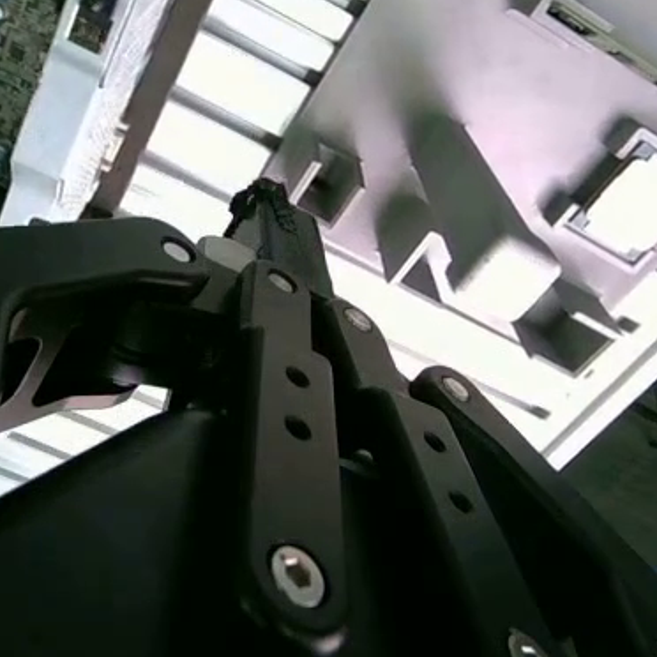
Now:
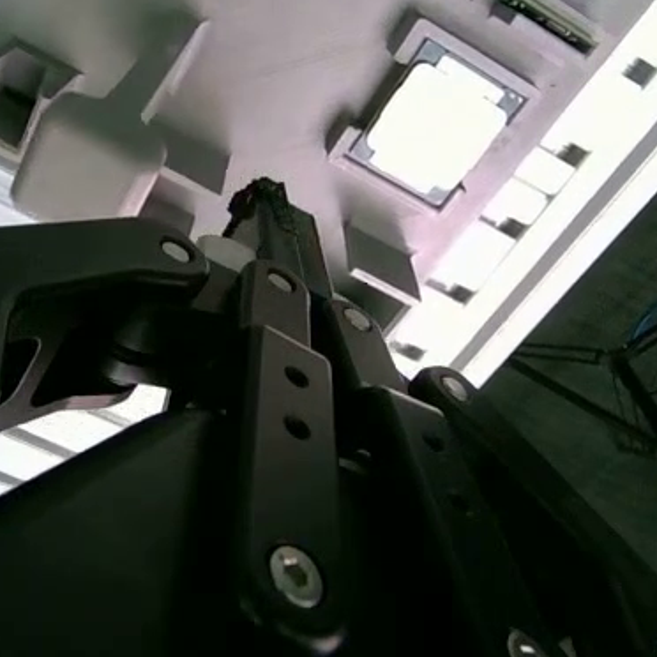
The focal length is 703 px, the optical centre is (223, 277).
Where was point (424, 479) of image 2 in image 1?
on the gripper
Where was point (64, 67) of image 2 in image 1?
[350, 156]
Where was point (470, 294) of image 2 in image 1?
[637, 325]
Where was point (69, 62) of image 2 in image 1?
[353, 152]
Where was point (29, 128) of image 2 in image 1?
[346, 210]
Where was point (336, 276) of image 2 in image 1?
[536, 313]
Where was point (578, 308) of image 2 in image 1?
hidden
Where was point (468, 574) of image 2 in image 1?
on the gripper
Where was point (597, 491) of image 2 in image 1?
[630, 485]
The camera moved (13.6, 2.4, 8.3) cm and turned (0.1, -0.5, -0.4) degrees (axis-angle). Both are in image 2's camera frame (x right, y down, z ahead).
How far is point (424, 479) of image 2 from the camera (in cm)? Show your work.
Match in image 1: it moves with the camera, so can't triangulate
Estimated depth ≈ 8.6 cm
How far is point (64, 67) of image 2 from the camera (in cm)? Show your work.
Match in image 1: (350, 156)
Lens distortion: small
With the camera's turn undone = (350, 156) rotated by (-0.1, 0.5, 0.4) degrees = (357, 158)
Shift in x = 357 - 64 = 293 px
Pixels from centre = 357 - 223 = 134 px
Depth = (focal length * move right - pixels from centre * move ahead) / shift = (703 * 13.6 - 134 * 8.3) / 293 = (9560.8 - 1112.2) / 293 = 8448.6 / 293 = 28.8 cm
